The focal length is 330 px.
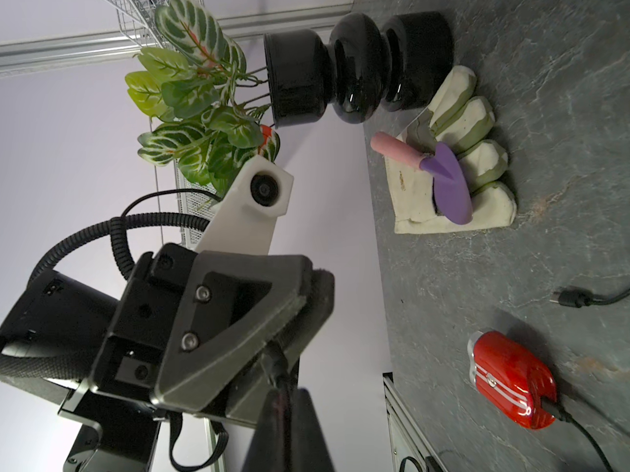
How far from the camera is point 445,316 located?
1.387 ft

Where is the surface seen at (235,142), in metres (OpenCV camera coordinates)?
(-0.068, -0.074, 0.268)

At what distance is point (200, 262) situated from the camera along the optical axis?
154 millimetres

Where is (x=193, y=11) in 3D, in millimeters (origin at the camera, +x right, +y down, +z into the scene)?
(-107, -183, 270)

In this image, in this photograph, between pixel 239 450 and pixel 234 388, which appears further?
pixel 239 450

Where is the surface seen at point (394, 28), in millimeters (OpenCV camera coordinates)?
(78, -195, 333)

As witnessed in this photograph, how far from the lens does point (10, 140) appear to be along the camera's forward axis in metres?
0.63

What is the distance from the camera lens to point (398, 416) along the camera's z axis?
677 millimetres

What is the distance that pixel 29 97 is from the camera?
62.7 cm

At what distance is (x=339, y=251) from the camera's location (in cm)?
69.3

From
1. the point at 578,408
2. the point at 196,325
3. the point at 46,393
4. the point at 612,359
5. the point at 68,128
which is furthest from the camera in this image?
the point at 68,128

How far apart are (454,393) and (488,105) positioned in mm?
320

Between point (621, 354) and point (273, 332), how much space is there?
0.22m

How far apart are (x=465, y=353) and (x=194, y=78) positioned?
0.39 m

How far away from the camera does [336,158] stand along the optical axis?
67.7 centimetres

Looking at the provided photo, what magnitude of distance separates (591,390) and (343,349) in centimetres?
51.6

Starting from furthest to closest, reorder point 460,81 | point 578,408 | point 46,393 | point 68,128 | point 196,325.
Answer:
point 68,128, point 460,81, point 578,408, point 46,393, point 196,325

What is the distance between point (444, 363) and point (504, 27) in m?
0.35

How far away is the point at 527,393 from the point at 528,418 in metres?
0.02

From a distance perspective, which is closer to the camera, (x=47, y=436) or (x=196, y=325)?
(x=196, y=325)

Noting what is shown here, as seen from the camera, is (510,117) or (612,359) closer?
(612,359)

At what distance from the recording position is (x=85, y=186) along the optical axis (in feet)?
2.13

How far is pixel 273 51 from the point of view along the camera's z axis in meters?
0.32
